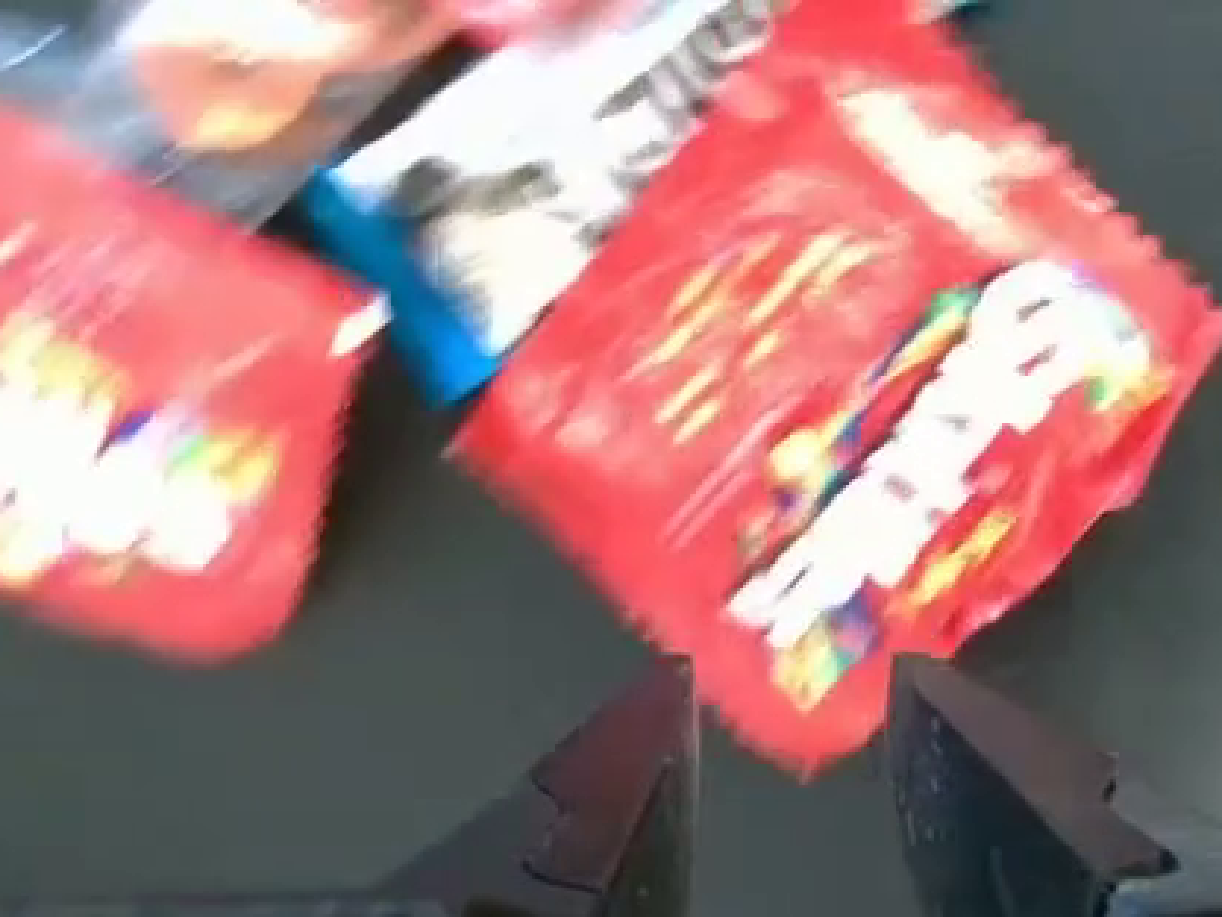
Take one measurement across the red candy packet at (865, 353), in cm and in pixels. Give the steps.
True size ≈ 8.4 cm
Endpoints: (620, 604), (1062, 153)
Size in pixels = √((1062 − 620)² + (604 − 153)²) = 631 px
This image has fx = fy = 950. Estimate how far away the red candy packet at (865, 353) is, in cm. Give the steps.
Distance = focal length × true size / size in pixels = 950 × 8.4 / 631 = 12.6 cm
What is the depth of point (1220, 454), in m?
0.141
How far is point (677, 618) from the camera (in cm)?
14.0
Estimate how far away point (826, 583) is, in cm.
12.8
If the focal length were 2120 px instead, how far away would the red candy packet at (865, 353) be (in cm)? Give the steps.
Distance = focal length × true size / size in pixels = 2120 × 8.4 / 631 = 28.2 cm
